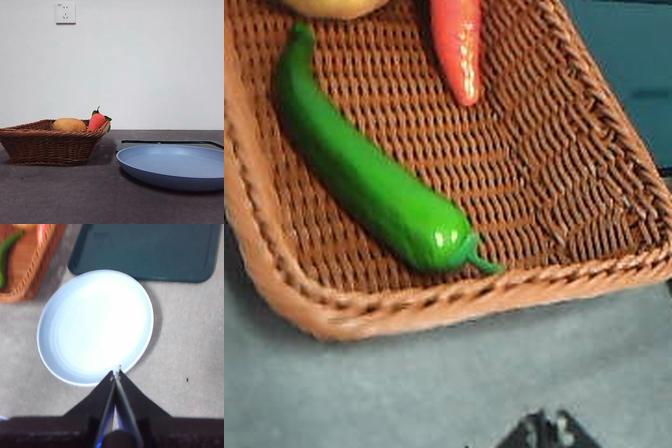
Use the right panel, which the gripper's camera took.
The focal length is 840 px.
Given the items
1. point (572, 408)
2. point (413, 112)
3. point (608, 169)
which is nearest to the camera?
point (572, 408)

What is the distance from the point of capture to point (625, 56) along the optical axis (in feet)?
1.80

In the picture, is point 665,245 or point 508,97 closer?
point 665,245

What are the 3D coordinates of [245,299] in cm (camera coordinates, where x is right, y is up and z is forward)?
(-8.4, -3.2, 36.4)

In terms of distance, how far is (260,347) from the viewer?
35.2 centimetres

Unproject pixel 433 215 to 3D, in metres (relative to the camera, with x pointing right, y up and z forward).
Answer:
(-0.006, 0.003, 0.358)

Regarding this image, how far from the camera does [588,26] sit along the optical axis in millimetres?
554

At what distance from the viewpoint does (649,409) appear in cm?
38.6

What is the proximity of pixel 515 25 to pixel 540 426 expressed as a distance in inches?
14.34

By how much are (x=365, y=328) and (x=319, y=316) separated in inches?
0.67

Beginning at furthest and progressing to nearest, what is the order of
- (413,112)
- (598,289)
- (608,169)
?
1. (413,112)
2. (608,169)
3. (598,289)

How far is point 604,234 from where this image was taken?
398 millimetres

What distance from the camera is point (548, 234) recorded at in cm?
41.7

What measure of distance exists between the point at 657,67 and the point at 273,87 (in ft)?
0.86

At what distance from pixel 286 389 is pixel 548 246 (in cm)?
14.5

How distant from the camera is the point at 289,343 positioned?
1.169ft

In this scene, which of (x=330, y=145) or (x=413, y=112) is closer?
(x=330, y=145)

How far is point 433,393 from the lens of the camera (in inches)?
14.18

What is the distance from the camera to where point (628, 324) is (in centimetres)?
41.4

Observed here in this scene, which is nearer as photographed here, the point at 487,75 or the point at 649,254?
the point at 649,254

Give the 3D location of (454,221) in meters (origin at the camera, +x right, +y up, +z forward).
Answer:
(0.003, 0.001, 0.359)

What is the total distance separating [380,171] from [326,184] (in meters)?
0.03

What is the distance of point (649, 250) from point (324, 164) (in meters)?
0.15
